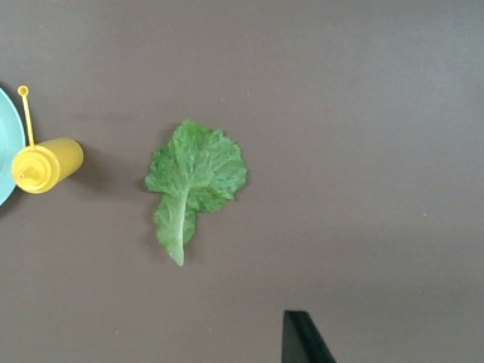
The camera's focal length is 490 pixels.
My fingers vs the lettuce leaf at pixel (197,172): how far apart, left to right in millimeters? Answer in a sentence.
Centering the tool tip on the lettuce leaf at pixel (197,172) calls for a sideways translation of 40 mm right.
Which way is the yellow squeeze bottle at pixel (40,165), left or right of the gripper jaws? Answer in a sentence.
Relative to my fingers, the yellow squeeze bottle at pixel (40,165) is on my left.
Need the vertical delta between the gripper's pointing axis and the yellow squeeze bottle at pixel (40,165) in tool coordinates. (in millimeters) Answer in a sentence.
In the wrist view, the vertical jog that puts the tool tip in line with the yellow squeeze bottle at pixel (40,165) is 3 mm up.
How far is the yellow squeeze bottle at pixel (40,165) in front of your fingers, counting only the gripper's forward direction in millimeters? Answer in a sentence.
The yellow squeeze bottle at pixel (40,165) lies ahead of the gripper tips, along the gripper axis, by 305 mm.
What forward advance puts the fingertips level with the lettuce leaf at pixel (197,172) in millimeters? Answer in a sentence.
Depth-wise, along the approach, the lettuce leaf at pixel (197,172) lies in front of the fingers by 437 mm.
